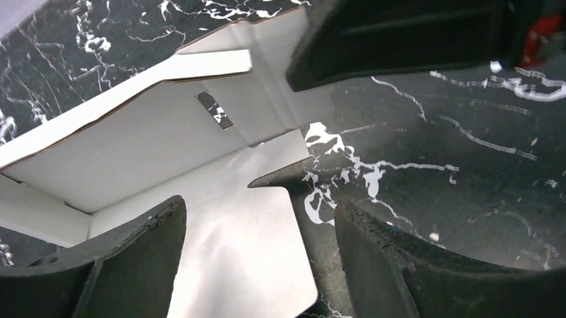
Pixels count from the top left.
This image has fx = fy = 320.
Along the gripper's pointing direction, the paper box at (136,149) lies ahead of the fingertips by four centimetres.
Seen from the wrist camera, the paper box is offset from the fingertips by seven centimetres to the left.
